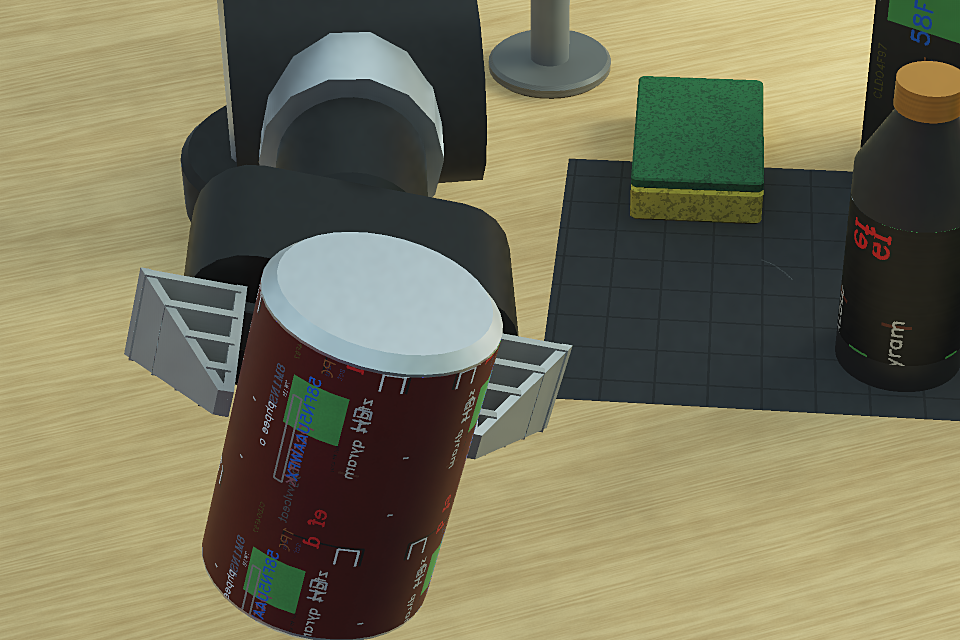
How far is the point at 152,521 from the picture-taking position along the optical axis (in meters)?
0.96

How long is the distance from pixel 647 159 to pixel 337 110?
33.9 centimetres

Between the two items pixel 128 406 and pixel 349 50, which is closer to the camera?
pixel 349 50

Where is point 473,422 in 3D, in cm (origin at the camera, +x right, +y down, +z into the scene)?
(-0.2, 3.1, 68.3)

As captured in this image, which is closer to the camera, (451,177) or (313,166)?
(313,166)

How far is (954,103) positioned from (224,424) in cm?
34.9

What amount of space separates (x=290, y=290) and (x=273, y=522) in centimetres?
7.2

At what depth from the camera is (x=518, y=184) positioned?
46.01 inches

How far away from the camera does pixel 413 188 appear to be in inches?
31.57

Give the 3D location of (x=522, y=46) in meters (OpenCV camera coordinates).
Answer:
(0.024, -0.153, 1.267)

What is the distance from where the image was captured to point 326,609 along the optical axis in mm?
692

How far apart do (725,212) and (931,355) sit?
157 mm

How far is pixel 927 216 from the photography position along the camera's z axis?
3.179 ft

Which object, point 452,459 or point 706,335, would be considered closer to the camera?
point 452,459

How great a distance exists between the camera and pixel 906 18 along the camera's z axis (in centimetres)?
108.9

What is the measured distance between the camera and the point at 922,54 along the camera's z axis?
1.09 meters

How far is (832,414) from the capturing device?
1.01 m
